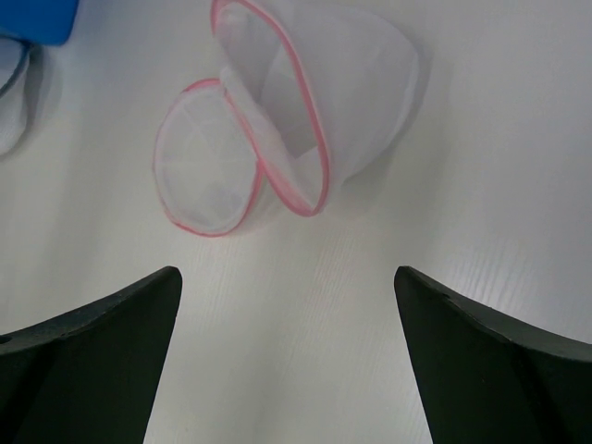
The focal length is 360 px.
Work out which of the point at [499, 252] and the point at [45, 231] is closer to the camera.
The point at [499, 252].
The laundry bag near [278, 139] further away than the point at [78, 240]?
No.
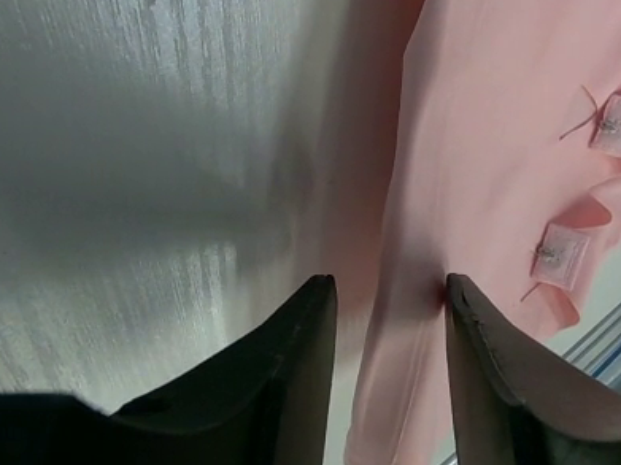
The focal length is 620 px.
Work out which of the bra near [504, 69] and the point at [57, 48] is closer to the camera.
The point at [57, 48].
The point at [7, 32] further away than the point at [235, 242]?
No.
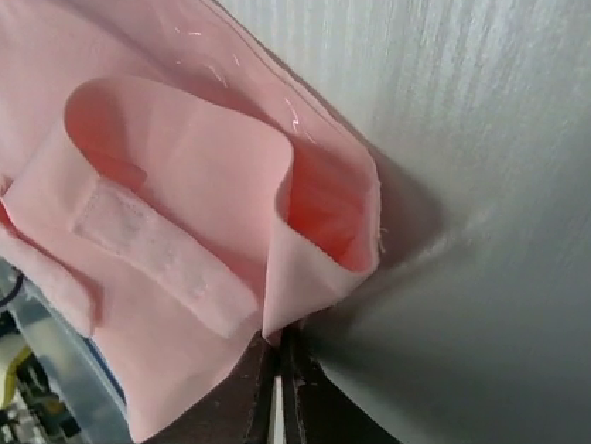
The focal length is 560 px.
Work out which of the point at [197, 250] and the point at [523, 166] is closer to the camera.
The point at [523, 166].
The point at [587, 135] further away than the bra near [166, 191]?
No.
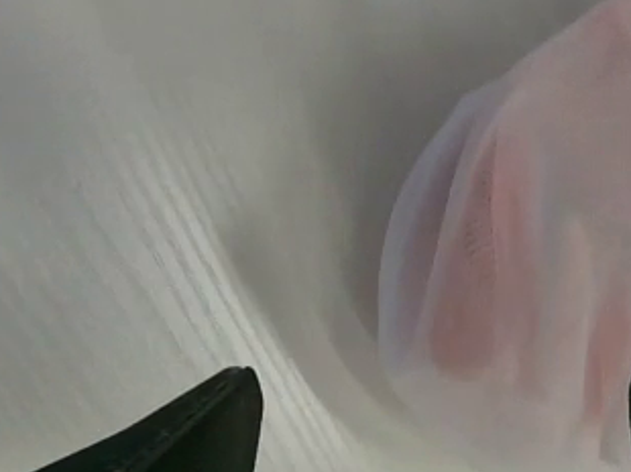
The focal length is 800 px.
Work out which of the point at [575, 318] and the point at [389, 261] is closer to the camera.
The point at [575, 318].
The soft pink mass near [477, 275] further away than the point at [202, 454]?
Yes.
